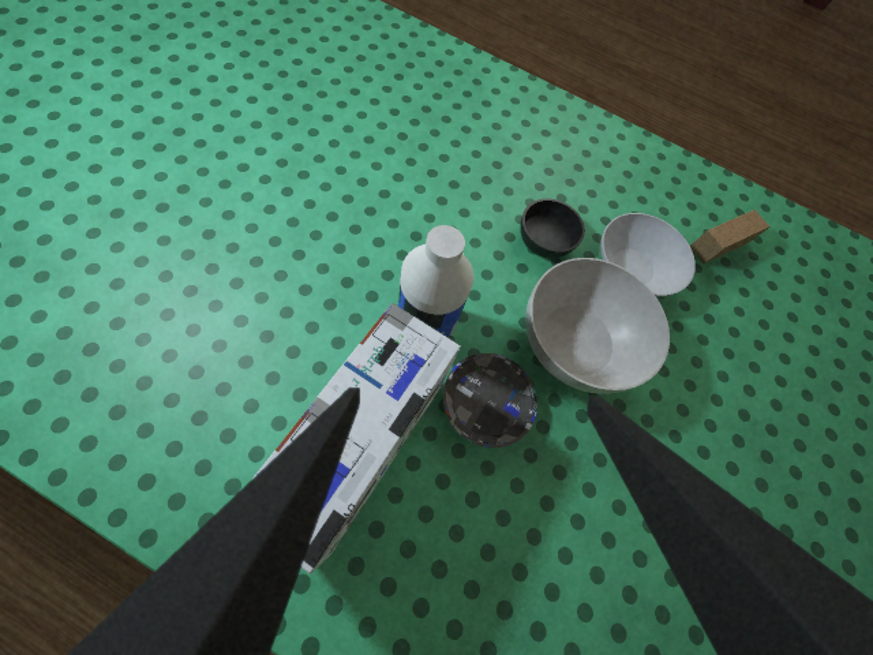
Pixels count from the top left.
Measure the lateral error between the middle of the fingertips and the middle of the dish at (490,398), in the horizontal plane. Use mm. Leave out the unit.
107
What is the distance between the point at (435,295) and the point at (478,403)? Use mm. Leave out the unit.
144
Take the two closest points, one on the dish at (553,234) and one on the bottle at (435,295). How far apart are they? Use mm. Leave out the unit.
132
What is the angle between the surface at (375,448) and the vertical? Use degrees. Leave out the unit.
90
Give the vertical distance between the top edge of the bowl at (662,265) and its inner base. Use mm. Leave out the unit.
34
